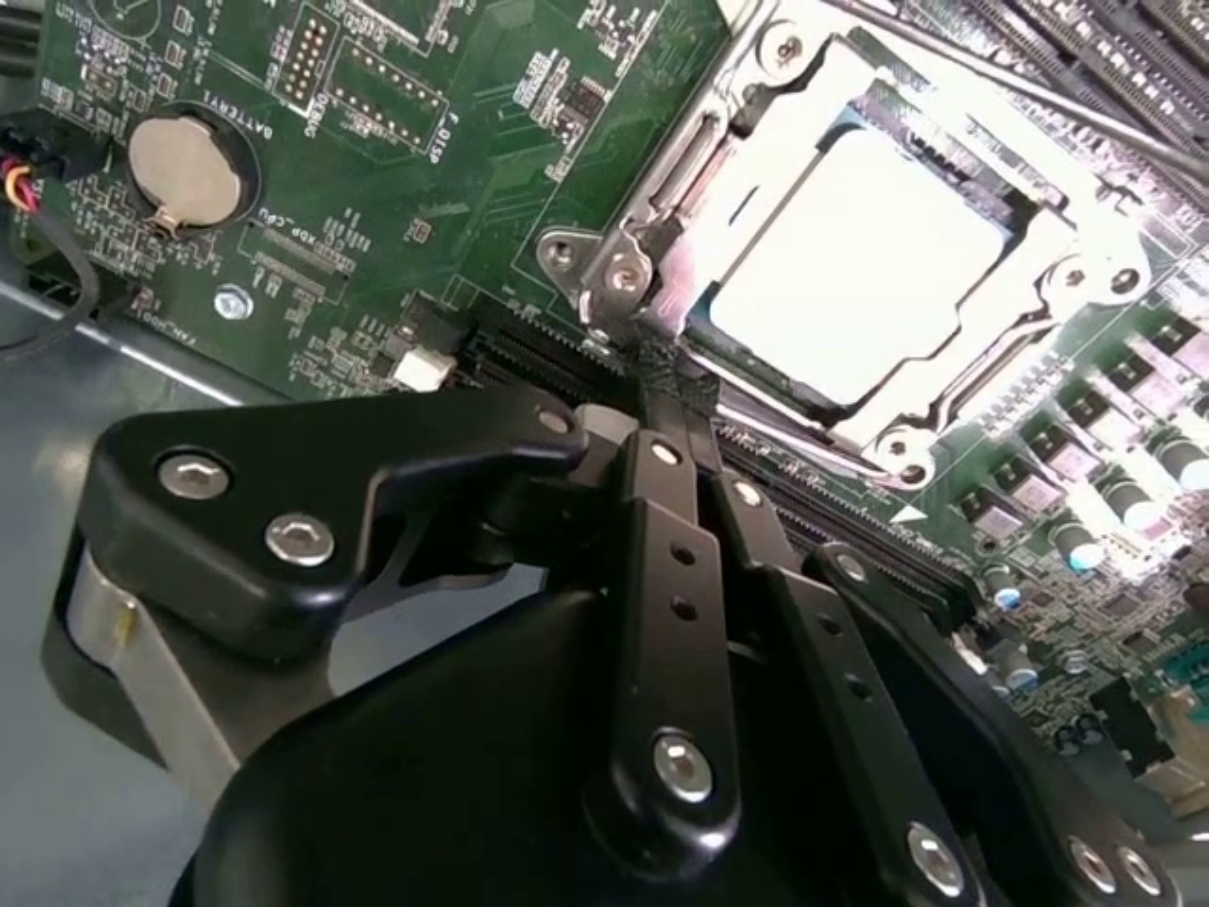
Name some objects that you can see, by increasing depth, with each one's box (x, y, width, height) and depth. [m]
1. silver screw: [654, 733, 58, 70], 0.063 m
2. silver screw: [907, 822, 58, 76], 0.063 m
3. silver screw: [264, 514, 70, 53], 0.071 m
4. silver screw: [159, 454, 71, 47], 0.072 m
5. silver screw: [1067, 837, 49, 57], 0.074 m
6. silver screw: [1116, 847, 46, 51], 0.077 m
7. green motherboard: [40, 0, 1169, 733], 0.137 m
8. silver screw: [546, 240, 28, 32], 0.147 m
9. silver screw: [213, 283, 42, 38], 0.154 m
10. cylindrical capacitor: [1156, 438, 53, 53], 0.156 m
11. cylindrical capacitor: [1103, 480, 61, 53], 0.165 m
12. cylindrical capacitor: [1050, 522, 57, 51], 0.170 m
13. cylindrical capacitor: [982, 565, 40, 47], 0.182 m
14. cylindrical capacitor: [994, 644, 45, 48], 0.197 m
15. cylindrical capacitor: [1075, 712, 30, 34], 0.213 m
16. cylindrical capacitor: [1052, 726, 29, 32], 0.218 m

